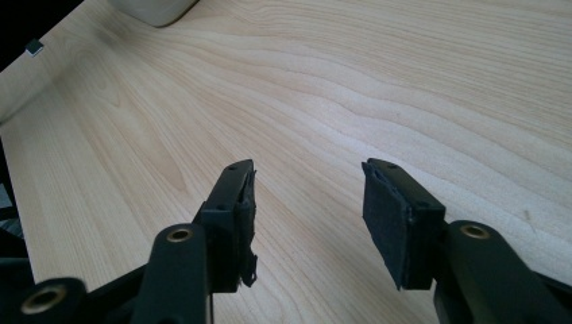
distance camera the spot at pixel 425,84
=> 17.0 centimetres.
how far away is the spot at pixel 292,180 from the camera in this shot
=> 17.1 centimetres.
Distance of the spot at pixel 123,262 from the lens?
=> 18.5 centimetres.
